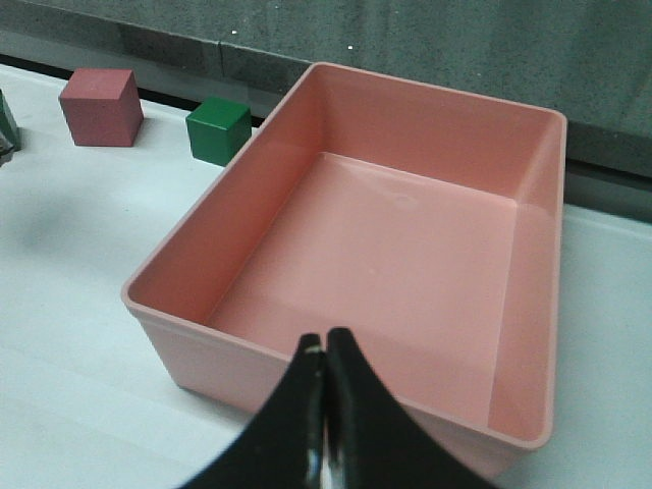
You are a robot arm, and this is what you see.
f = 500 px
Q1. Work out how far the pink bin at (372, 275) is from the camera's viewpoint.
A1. around 17.1 in

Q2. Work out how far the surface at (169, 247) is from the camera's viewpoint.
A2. around 12.5 in

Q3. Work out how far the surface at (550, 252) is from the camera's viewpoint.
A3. around 13.3 in

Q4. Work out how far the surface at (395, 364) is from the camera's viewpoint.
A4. around 14.8 in

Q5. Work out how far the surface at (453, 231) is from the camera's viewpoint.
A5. around 18.8 in

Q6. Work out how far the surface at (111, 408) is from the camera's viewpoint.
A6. around 13.5 in

